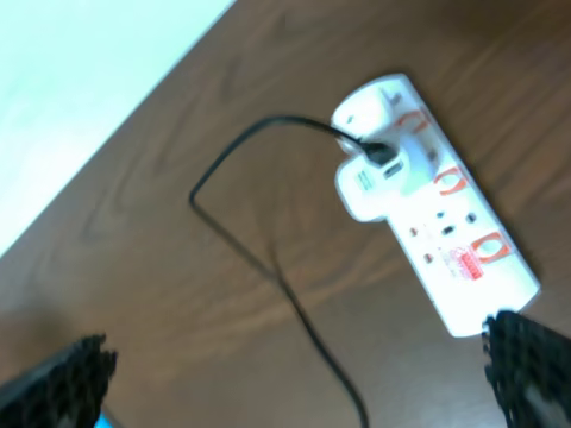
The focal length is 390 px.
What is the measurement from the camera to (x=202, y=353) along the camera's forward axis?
1.452 ft

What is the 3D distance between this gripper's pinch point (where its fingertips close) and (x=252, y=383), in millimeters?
339

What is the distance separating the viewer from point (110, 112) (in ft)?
1.744

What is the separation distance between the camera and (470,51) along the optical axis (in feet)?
0.980

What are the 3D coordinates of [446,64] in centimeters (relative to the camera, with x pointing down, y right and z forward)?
(-12.0, 12.9, 30.9)

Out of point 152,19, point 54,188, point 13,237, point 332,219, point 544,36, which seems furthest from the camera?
point 13,237

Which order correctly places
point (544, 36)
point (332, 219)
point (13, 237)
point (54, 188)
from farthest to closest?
point (13, 237) > point (54, 188) > point (332, 219) > point (544, 36)

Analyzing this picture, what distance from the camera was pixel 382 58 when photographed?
1.111 ft

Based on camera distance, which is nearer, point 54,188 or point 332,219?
point 332,219

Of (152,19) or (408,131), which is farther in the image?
(152,19)

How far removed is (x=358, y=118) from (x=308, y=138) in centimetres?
7.1

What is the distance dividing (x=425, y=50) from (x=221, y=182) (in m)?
0.245

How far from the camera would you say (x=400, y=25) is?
0.331 meters

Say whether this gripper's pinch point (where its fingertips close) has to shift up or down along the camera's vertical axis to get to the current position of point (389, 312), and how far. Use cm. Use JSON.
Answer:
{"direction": "down", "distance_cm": 4.8}

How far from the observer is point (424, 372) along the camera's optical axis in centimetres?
30.6

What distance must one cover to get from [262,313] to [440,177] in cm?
22.1

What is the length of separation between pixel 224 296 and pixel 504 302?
276 mm

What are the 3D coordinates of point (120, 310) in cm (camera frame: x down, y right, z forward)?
(13.5, -23.0, 53.5)

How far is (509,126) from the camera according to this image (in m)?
0.282

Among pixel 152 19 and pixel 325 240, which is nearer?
pixel 325 240

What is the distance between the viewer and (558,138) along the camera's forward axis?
0.265 m

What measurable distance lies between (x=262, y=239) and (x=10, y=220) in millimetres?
535

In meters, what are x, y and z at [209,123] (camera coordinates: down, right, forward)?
(-0.108, -0.089, 0.455)

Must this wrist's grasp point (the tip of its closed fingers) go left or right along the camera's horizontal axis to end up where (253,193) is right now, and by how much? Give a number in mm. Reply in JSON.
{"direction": "left", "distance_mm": 33}

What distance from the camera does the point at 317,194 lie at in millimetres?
369

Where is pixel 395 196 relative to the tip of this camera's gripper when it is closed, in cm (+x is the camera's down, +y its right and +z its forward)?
(-4.6, 7.7, 17.4)

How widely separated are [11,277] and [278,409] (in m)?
0.636
